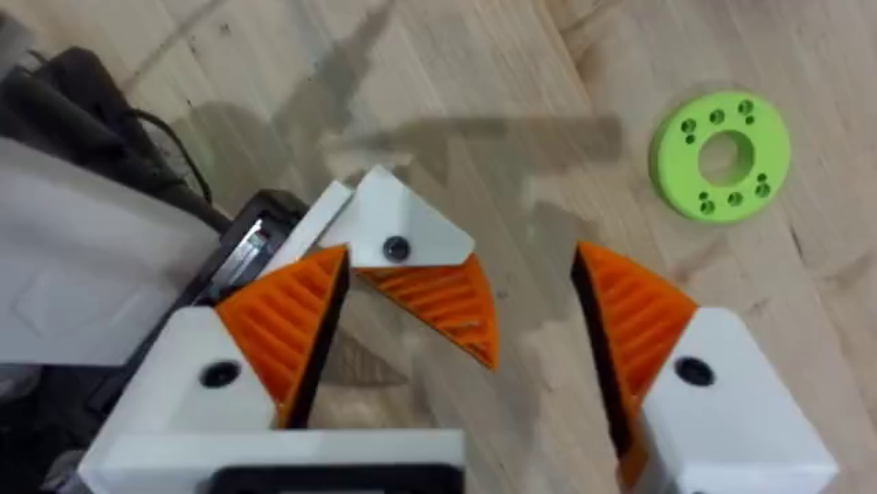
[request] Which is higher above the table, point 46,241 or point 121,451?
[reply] Point 121,451 is higher.
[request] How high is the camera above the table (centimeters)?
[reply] The camera is at 36.2 cm.
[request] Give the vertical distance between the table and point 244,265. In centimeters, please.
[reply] Its height is 18.8 cm.
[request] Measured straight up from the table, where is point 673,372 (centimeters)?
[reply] Its height is 27.4 cm.
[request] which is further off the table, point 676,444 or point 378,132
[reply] Point 676,444 is higher.
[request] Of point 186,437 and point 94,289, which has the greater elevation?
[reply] Point 186,437 is higher.
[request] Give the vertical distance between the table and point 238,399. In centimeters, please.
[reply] Its height is 28.3 cm.
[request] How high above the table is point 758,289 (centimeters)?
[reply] Its height is 0.0 cm.
